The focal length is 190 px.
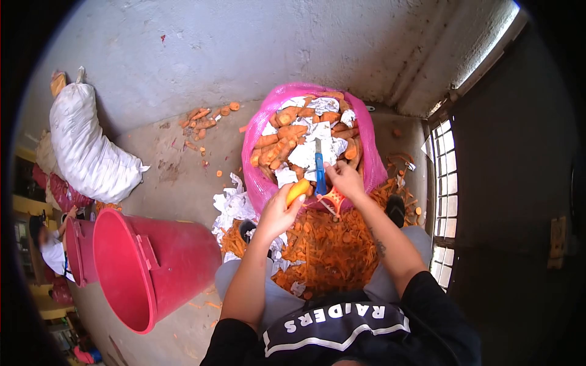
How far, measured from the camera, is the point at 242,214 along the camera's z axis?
32.04 inches

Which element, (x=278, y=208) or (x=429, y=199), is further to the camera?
(x=429, y=199)

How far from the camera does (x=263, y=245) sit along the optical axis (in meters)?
0.345

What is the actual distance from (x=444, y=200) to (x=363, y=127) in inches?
23.17

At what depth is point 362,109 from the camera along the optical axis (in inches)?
22.76

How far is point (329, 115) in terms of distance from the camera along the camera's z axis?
58.0cm

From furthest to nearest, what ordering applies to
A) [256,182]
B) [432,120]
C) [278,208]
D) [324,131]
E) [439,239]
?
[432,120], [439,239], [324,131], [256,182], [278,208]

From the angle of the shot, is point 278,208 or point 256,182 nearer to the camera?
point 278,208

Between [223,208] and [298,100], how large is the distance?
0.607 meters

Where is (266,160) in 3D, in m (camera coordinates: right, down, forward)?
(-0.104, -0.097, 0.564)

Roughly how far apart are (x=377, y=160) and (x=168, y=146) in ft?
3.990

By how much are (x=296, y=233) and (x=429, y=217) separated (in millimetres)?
689

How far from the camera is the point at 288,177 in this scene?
54.0cm

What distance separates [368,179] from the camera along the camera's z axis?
52.1cm

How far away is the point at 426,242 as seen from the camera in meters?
0.384

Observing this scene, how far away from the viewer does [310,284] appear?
0.776m

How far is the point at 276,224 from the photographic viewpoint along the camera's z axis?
35.5 centimetres

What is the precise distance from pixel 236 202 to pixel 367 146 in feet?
1.979

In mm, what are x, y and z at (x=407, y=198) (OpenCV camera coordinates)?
(533, 34, 819)

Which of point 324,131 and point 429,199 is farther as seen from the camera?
point 429,199

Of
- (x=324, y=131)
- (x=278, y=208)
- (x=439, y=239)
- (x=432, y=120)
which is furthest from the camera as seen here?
(x=432, y=120)

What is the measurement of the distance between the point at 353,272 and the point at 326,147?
0.526 metres

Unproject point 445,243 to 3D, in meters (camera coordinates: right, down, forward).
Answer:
(0.647, 0.229, 0.622)
